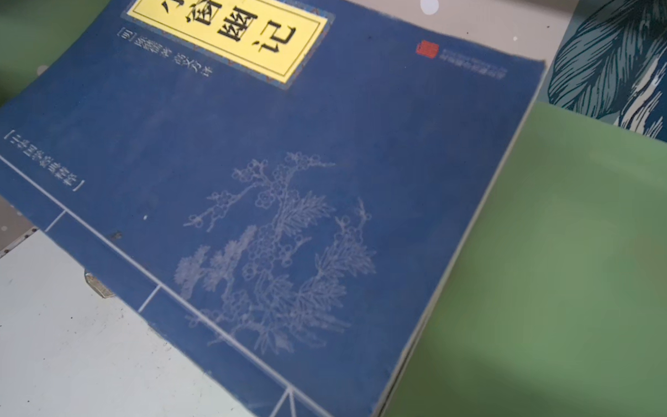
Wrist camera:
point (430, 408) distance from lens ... 0.123 m.
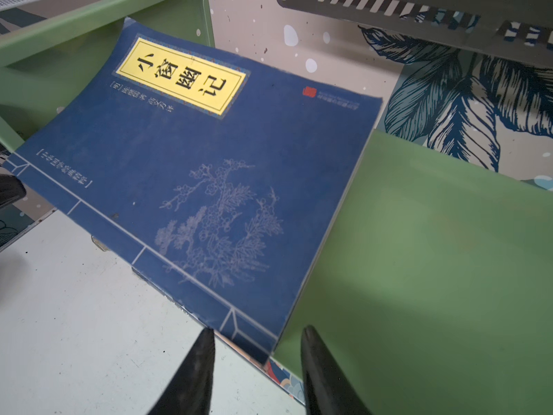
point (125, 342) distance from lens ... 0.348 m.
